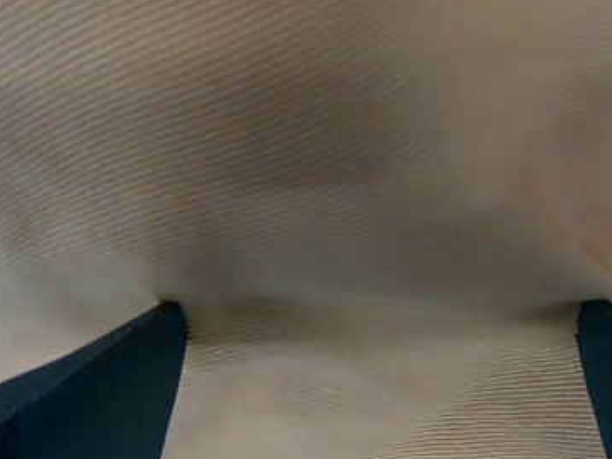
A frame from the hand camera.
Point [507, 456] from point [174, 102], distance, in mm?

127

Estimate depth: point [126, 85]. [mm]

124

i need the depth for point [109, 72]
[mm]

122

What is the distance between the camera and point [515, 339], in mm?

154

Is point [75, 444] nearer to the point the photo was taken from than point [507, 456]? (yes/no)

yes

